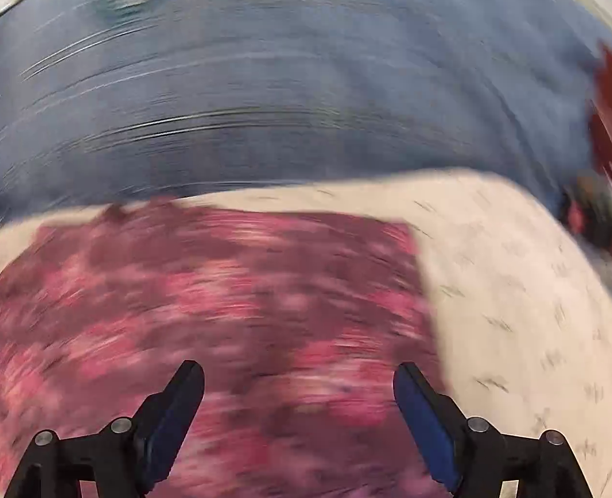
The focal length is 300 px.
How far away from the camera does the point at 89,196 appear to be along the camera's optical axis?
1.062 ft

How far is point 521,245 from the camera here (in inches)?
9.71

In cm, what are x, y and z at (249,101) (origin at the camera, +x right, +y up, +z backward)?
(-6.1, 16.9, -30.6)

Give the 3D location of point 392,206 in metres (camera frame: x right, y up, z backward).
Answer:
(0.089, 0.045, -0.298)

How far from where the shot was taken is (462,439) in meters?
0.059

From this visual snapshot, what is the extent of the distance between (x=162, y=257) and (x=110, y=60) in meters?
0.301

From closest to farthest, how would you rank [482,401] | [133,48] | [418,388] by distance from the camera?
[418,388] → [482,401] → [133,48]

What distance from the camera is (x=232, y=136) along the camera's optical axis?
1.062 feet

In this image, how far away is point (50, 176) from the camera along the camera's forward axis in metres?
0.298

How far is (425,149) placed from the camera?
1.079 ft

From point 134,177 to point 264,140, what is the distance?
6.76 inches

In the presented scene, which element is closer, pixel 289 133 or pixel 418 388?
pixel 418 388

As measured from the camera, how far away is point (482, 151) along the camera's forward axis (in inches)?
12.85

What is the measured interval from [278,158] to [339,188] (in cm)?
8.0

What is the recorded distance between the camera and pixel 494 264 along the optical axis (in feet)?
0.763

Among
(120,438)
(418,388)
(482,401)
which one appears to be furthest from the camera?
(482,401)

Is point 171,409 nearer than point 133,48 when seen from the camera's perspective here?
Yes

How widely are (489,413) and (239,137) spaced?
35.3 centimetres

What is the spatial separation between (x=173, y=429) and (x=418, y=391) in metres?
0.076

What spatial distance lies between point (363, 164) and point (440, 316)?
20.4 centimetres

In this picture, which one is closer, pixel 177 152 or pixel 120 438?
pixel 120 438

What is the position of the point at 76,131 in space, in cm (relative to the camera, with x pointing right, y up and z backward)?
(-29.6, 16.6, -28.5)

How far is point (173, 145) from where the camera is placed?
32.2 centimetres
